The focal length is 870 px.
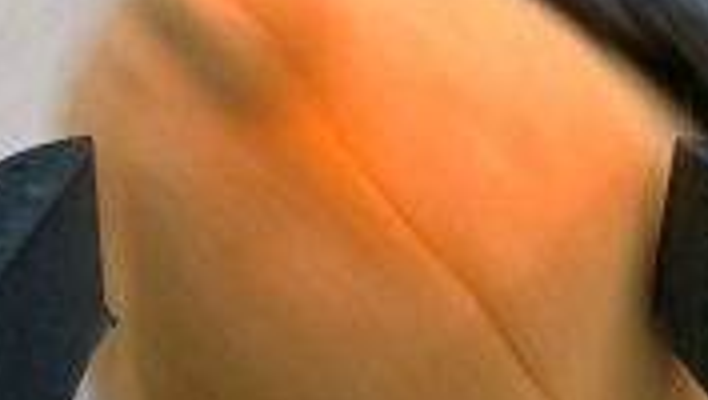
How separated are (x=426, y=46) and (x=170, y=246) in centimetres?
4.1

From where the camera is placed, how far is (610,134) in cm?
9.7

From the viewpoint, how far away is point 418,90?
10.7 centimetres

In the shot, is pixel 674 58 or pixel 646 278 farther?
pixel 674 58

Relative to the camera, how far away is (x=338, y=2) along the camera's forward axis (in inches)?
4.24

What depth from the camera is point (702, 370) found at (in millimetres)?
92

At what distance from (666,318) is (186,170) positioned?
56 millimetres

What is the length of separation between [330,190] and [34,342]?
0.041m

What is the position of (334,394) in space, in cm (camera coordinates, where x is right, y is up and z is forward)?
(-0.3, -2.3, 10.6)

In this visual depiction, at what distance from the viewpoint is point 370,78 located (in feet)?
0.348

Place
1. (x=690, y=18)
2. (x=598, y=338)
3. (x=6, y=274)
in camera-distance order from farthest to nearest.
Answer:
(x=690, y=18) → (x=598, y=338) → (x=6, y=274)

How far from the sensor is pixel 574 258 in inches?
3.65

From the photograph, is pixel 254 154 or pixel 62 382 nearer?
pixel 62 382

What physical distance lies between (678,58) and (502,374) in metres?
0.056

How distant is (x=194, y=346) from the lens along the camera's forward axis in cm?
10.1

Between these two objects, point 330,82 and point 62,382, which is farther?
point 330,82

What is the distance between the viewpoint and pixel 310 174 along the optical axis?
0.107m

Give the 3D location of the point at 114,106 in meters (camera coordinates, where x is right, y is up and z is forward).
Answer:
(-0.028, 0.011, 0.100)

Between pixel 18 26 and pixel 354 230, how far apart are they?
0.689 feet

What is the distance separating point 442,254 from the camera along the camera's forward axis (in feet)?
0.343

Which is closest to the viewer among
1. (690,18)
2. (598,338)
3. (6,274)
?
(6,274)

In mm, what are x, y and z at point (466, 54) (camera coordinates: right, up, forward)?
(14, 19, 110)
